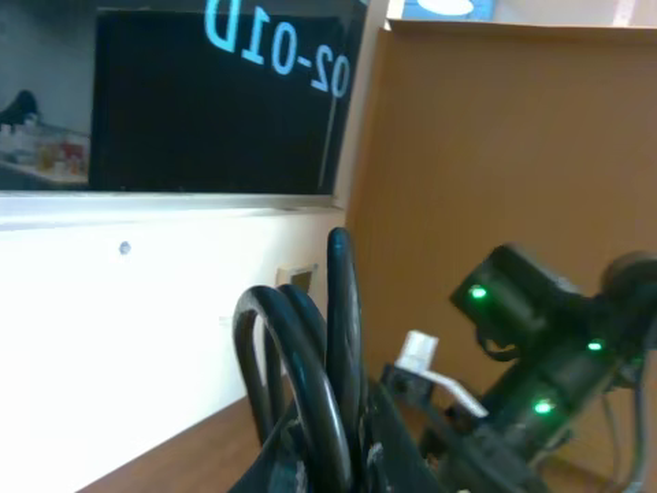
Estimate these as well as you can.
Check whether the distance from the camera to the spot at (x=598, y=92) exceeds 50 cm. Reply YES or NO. YES
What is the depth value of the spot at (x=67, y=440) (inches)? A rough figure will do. 22 in
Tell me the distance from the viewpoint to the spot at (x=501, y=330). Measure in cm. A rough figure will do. 34 cm
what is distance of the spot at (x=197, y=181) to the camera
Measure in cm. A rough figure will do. 71 cm
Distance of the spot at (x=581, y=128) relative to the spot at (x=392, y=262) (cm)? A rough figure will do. 46 cm
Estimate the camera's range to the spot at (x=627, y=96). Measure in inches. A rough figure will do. 29 in
